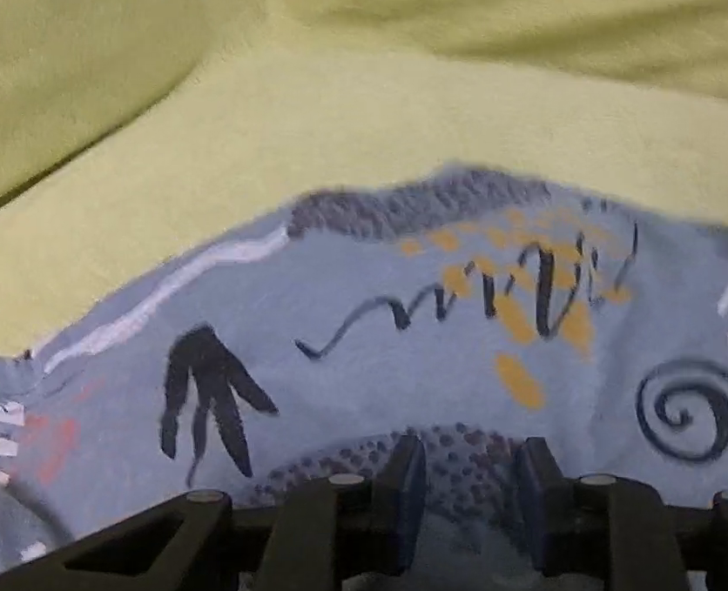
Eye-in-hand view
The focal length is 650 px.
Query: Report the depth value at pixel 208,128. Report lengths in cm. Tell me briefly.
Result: In camera coordinates, pixel 208,128 has a depth of 45.0 centimetres.
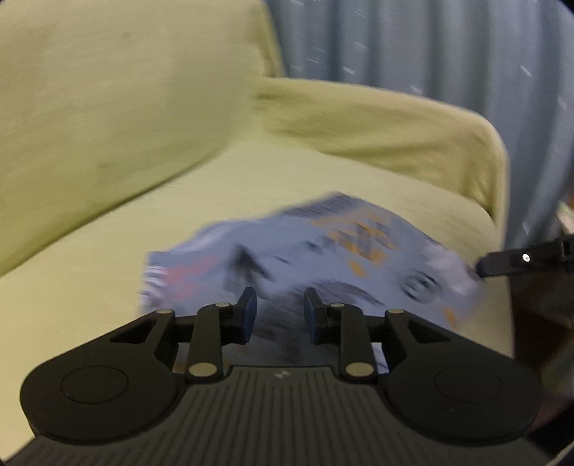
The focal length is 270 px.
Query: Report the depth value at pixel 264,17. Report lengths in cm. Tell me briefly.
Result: In camera coordinates, pixel 264,17 has a depth of 52.1 centimetres.
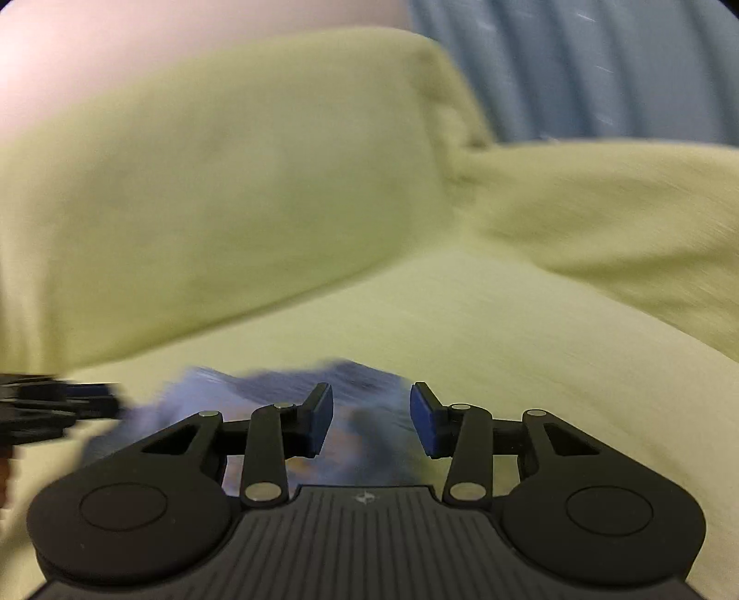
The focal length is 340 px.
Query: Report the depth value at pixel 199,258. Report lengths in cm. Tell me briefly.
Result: In camera coordinates, pixel 199,258 has a depth of 42.2 centimetres.
